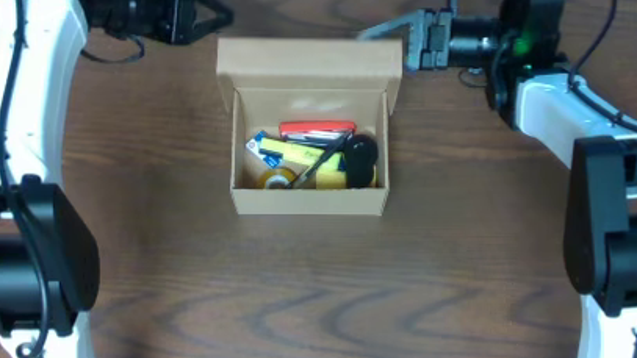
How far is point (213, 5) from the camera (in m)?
0.772
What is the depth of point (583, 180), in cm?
55.9
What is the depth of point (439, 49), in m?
0.773
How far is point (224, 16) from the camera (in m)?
0.790
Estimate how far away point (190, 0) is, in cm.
71.2
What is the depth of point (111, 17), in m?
0.690
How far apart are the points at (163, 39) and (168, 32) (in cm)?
1.2
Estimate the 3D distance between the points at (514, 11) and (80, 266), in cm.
50.5
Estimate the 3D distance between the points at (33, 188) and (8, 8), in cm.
16.7
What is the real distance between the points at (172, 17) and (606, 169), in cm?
42.9
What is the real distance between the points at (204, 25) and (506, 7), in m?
0.324
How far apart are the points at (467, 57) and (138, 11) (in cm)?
35.7
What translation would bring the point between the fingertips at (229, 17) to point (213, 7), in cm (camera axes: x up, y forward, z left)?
0.4, -3.0, 1.3
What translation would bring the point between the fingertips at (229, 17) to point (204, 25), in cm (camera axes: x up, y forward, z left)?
-1.6, -2.6, 2.4
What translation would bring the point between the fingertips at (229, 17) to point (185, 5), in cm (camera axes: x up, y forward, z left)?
-1.3, -9.2, 3.2
